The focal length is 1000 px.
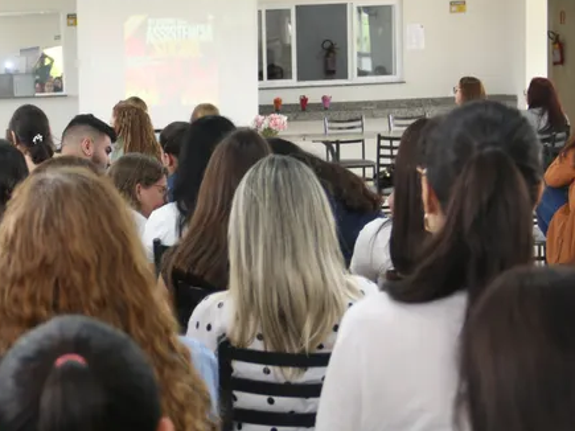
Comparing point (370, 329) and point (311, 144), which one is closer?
point (370, 329)

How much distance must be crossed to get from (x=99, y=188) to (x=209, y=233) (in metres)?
0.98

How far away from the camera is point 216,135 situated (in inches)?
149

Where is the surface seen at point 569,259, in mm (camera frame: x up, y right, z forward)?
(-159, 987, 3735)

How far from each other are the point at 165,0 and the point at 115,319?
893cm

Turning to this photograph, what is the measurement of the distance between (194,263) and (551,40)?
10.6 m

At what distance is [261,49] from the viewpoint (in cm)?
1102

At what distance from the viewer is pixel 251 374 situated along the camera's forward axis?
211 cm

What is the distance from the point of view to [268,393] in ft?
6.67

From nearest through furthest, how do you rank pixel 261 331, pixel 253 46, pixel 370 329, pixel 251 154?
pixel 370 329
pixel 261 331
pixel 251 154
pixel 253 46

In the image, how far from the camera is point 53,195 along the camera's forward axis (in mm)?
1651

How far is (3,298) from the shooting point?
1623 mm

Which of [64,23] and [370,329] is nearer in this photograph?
[370,329]

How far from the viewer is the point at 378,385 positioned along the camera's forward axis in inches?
59.2

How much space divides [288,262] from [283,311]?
10 centimetres

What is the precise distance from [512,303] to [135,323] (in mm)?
776

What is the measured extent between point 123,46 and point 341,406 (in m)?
9.04

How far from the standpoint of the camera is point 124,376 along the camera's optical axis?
917mm

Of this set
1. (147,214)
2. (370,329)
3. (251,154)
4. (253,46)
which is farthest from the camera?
(253,46)

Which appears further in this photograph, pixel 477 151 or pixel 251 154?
pixel 251 154

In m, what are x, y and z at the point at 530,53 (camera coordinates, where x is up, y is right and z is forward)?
(1.66, 2.46, 10.79)

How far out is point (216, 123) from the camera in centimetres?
387

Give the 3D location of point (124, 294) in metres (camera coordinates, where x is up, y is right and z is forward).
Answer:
(-0.13, -0.27, 1.65)
